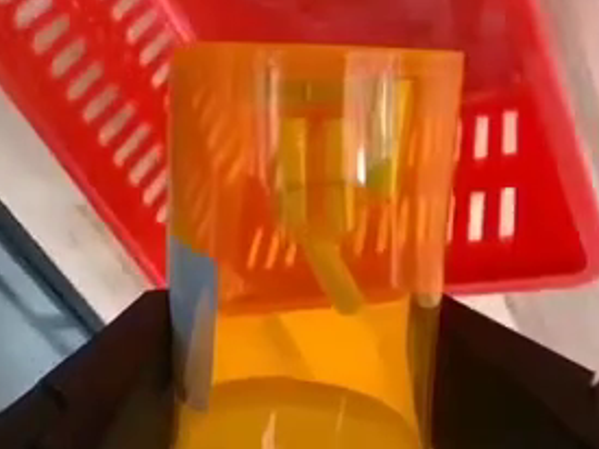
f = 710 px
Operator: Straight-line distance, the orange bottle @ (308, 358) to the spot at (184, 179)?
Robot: 27 millimetres
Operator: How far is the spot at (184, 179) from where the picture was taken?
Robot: 89 millimetres
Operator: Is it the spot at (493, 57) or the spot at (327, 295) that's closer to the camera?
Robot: the spot at (327, 295)
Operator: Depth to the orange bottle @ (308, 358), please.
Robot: 87 millimetres
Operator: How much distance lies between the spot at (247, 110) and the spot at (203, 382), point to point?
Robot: 34 millimetres
